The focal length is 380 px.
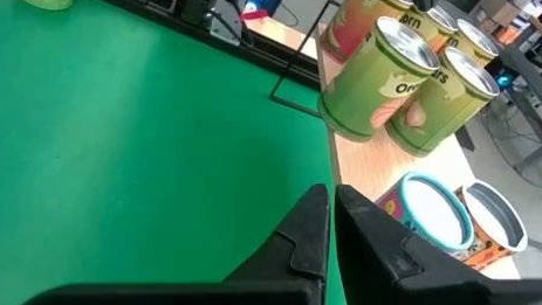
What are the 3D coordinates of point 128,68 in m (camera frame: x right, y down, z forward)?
(-0.182, -0.109, 0.504)

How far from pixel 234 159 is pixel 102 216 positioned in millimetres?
171

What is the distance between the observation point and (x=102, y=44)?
510 millimetres

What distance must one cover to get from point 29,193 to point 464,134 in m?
3.121

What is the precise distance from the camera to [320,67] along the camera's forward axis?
1.473 feet

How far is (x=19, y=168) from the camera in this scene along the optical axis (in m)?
0.362

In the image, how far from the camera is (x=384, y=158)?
0.370 metres

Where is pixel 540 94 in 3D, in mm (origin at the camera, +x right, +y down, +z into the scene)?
(2316, -502, 3061)

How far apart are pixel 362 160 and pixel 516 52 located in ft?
12.859

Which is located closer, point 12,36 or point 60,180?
point 60,180

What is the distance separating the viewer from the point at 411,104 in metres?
0.376

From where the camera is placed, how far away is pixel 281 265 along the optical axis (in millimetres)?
64

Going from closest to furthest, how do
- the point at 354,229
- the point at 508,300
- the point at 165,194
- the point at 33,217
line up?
1. the point at 508,300
2. the point at 354,229
3. the point at 33,217
4. the point at 165,194

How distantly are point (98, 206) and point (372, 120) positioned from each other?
26.9 centimetres

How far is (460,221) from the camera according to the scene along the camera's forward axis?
26.5 cm

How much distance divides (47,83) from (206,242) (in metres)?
0.247

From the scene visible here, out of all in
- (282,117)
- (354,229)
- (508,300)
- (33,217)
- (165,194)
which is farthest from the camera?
(282,117)

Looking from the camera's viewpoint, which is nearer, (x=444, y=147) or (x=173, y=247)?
(x=173, y=247)

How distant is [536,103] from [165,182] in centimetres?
397.4

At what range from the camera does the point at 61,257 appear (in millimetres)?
330

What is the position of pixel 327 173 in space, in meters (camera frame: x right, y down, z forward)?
(0.082, 0.030, 0.549)

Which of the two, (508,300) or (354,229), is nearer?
(508,300)

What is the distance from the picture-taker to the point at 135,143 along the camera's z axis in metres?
0.436
